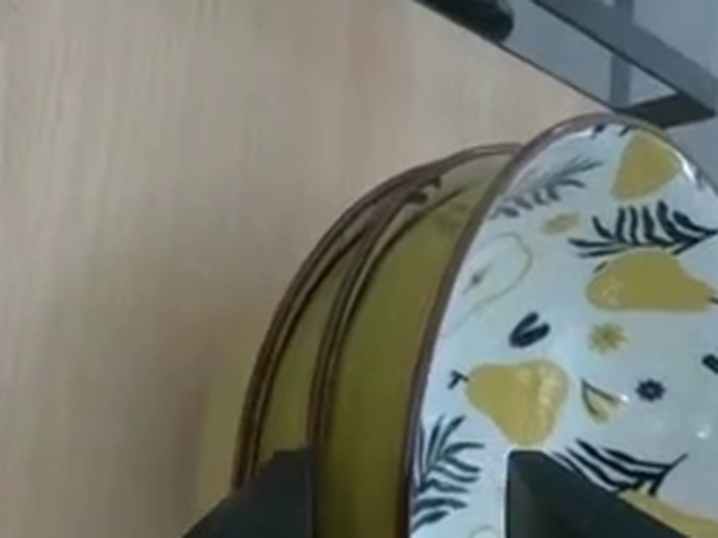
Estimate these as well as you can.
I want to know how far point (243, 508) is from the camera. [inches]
3.4 inches
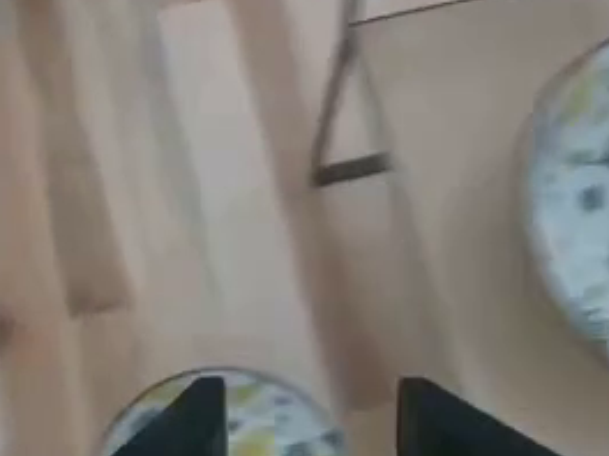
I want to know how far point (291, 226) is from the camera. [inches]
17.0 inches
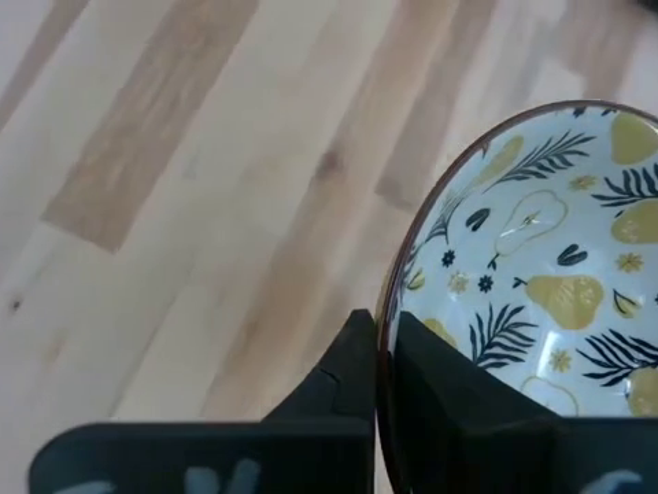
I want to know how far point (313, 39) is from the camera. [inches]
12.7 inches
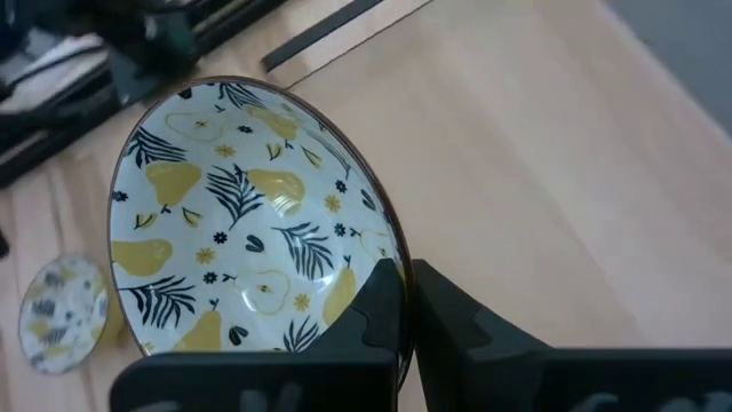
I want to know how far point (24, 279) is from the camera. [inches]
19.1 inches
